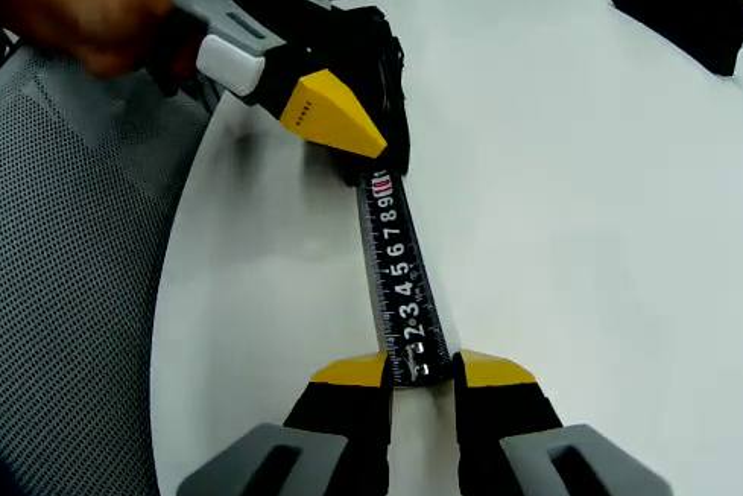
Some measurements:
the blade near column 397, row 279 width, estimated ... 24 mm.
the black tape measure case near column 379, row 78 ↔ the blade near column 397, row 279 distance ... 95 mm.
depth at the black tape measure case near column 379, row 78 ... 150 mm.
